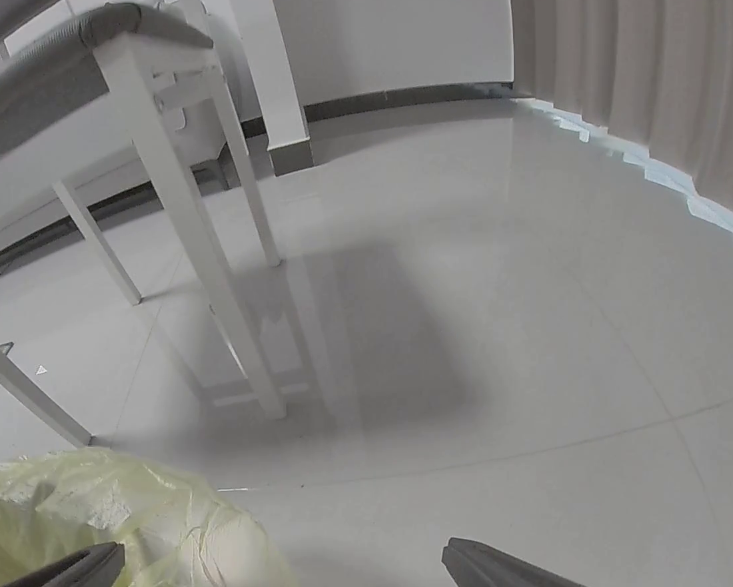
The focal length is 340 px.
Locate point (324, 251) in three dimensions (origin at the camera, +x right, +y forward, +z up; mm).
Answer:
(-85, 723, 88)

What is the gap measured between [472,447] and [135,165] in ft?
3.98

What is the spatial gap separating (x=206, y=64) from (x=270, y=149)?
2.275 ft

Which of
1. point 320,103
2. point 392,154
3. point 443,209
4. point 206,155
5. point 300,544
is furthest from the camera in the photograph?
point 320,103

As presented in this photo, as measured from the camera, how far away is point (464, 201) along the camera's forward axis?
84.6 cm

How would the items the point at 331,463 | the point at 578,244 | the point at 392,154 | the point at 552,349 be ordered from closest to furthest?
1. the point at 331,463
2. the point at 552,349
3. the point at 578,244
4. the point at 392,154

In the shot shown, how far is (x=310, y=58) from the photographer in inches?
60.99

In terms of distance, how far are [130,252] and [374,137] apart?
0.98 metres

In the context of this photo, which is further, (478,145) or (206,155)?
(478,145)

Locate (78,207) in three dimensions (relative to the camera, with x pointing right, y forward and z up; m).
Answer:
(-0.522, 0.513, 0.195)

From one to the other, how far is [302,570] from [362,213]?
2.410 ft

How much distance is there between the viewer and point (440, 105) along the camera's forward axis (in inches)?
68.12

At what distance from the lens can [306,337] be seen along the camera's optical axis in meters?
0.53

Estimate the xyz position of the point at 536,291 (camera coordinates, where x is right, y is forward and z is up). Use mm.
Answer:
(283, 573, 11)

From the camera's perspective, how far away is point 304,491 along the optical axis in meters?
0.34

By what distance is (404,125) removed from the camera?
1452 millimetres

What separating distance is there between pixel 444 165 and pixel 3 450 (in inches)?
51.16

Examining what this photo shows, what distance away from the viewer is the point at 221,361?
50.5 centimetres

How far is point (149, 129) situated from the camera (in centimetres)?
20.1

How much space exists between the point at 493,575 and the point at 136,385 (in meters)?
0.59

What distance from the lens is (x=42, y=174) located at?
189mm

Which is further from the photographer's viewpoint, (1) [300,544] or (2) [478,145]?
(2) [478,145]

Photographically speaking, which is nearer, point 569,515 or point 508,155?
point 569,515
